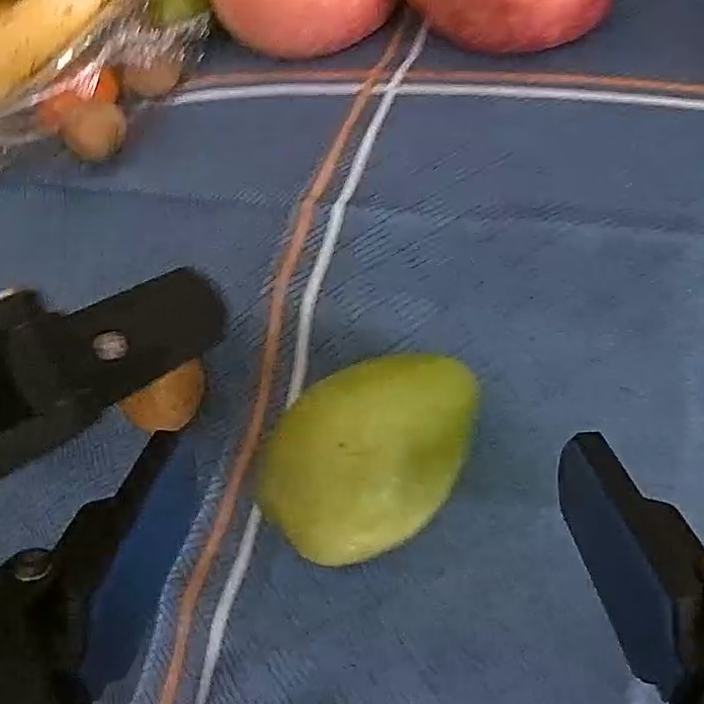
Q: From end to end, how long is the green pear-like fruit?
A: Roughly 54 millimetres.
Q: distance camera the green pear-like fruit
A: Roughly 118 millimetres.
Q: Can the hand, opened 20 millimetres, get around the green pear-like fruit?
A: No.
